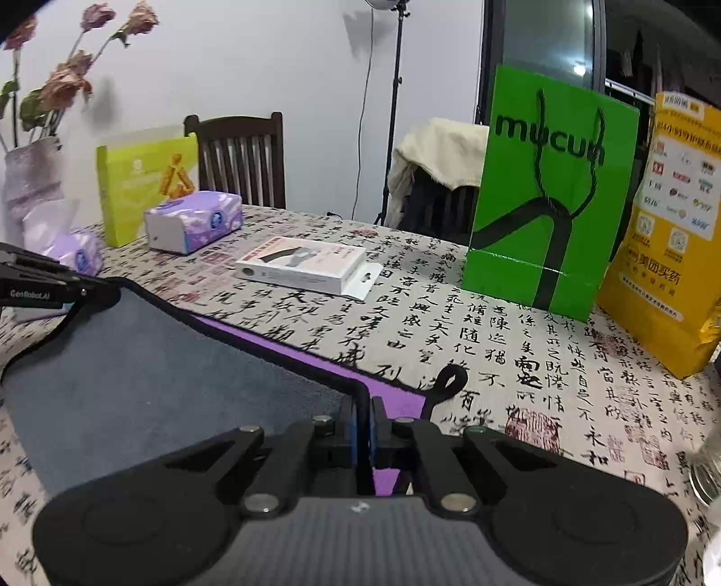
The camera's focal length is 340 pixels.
The surface at 426,304 has a depth from the camera of 350 mm.
The distance from the surface at 218,355 to the surface at 379,264 is 276 mm.
The extra depth of the surface at 543,249 over the surface at 224,445 is 254 mm.
Of the surface at 476,388 and the surface at 379,264, the one in front from the camera's view is the surface at 476,388.
The surface at 218,355 is at a depth of 182 mm.
